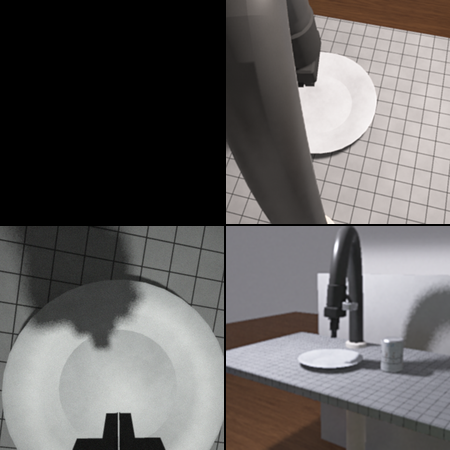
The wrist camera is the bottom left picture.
How far laterally do the gripper fingers have to travel to be aligned with the plate, in mm? A rough figure will do.
=> left: 3 millimetres
How far away along the pointing direction is the plate from the gripper fingertips, in mm? A rough figure will do.
=> 90 millimetres
Say whether I should move up or down, in my camera's view, to point at the plate.
=> up
